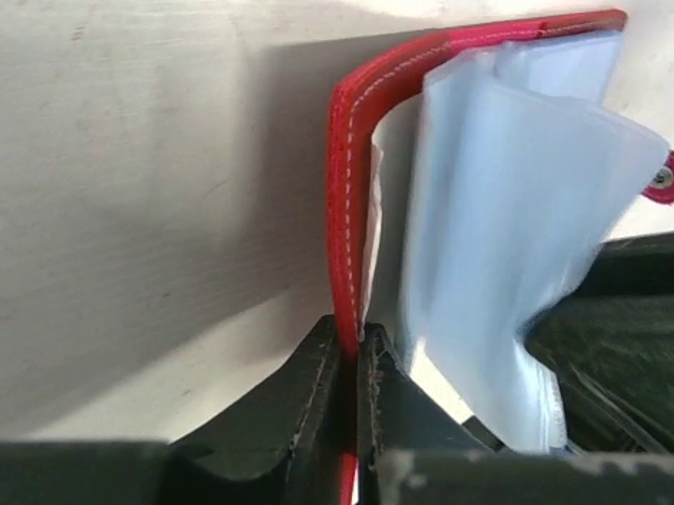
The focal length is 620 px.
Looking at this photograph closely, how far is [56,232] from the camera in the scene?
0.105 metres

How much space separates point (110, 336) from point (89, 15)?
6.4 cm

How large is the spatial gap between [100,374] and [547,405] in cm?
10.4

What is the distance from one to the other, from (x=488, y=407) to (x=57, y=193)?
0.115 metres

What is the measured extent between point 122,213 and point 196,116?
0.022 m

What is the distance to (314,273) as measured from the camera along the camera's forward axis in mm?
166

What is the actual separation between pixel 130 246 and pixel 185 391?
5.2cm

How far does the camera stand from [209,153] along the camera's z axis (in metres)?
0.118

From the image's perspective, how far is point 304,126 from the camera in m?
0.132

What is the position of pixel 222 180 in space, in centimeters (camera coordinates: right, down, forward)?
(-2.2, -1.4, 12.4)

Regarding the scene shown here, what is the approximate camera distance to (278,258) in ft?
0.497

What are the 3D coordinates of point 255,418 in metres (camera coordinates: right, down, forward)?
(-0.011, 0.023, 0.086)

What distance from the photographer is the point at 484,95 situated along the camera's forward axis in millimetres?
149

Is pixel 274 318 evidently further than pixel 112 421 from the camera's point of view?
Yes

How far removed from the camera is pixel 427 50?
0.142 metres

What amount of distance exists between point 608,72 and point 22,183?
0.195 m

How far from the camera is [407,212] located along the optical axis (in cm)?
15.8

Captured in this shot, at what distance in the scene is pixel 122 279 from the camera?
12.1cm

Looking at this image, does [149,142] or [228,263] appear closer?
[149,142]

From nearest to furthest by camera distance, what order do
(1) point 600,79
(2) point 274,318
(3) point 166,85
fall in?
1. (3) point 166,85
2. (2) point 274,318
3. (1) point 600,79

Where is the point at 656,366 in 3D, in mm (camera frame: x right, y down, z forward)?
(70, 25, 131)

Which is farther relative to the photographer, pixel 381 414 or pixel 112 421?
pixel 112 421

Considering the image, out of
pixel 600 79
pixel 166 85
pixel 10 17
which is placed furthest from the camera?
pixel 600 79
